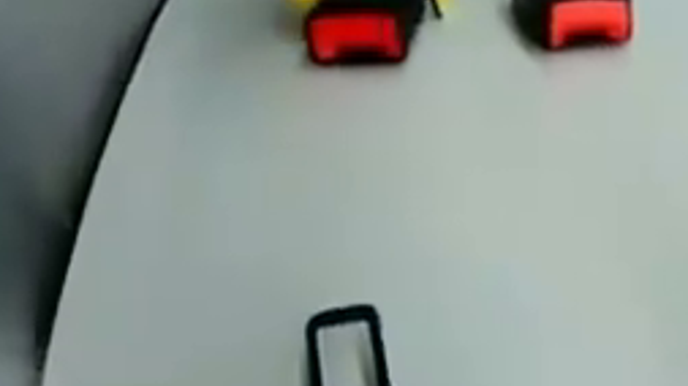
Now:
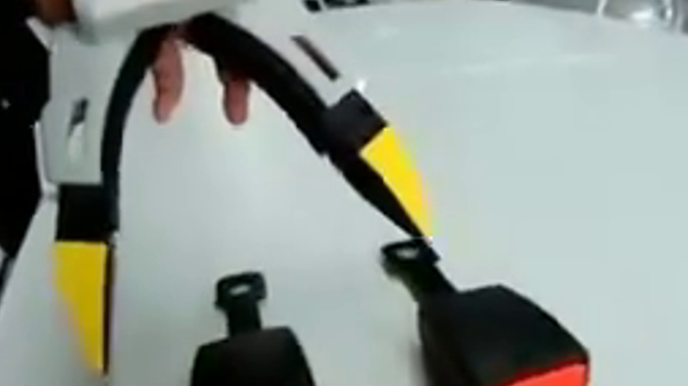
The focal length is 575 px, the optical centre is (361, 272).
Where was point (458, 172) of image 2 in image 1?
out of view
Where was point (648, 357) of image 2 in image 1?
out of view
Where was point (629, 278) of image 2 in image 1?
out of view
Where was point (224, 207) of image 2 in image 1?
out of view
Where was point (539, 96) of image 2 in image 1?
out of view
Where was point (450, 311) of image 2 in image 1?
out of view
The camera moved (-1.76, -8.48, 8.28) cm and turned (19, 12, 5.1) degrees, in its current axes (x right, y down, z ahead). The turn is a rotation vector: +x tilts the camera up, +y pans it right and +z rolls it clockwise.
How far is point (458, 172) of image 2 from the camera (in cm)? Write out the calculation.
Match in image 1: out of view, so can't triangulate
Depth by eye ~ 43.6 cm
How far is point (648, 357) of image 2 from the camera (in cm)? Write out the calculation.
Match in image 1: out of view, so can't triangulate
Depth by eye ~ 23.7 cm
